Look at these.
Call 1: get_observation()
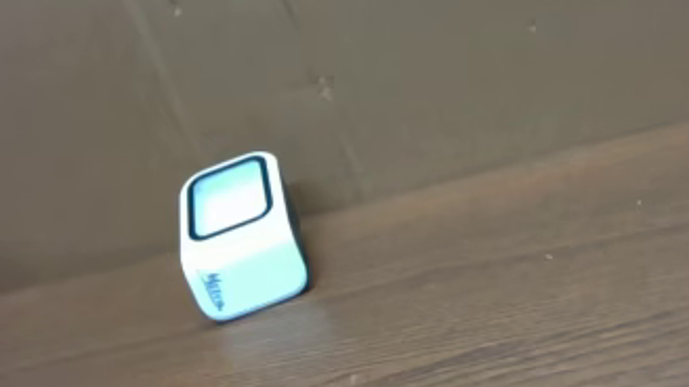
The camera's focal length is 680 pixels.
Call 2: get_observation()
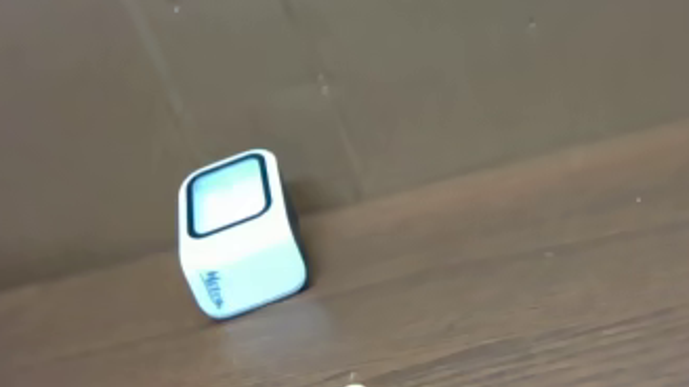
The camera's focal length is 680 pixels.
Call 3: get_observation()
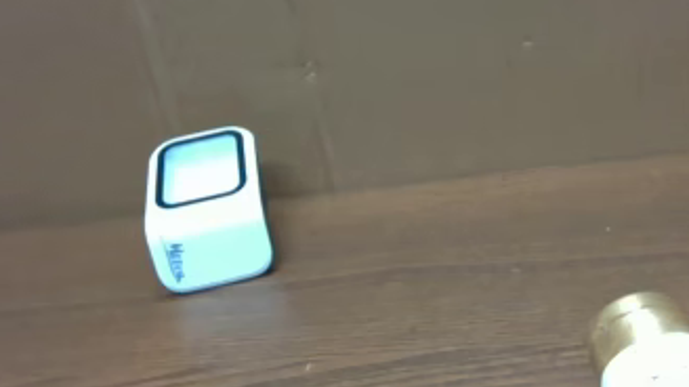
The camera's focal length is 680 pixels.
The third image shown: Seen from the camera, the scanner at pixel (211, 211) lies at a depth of 0.51 m.
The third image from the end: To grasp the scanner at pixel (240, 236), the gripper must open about 0.09 m.
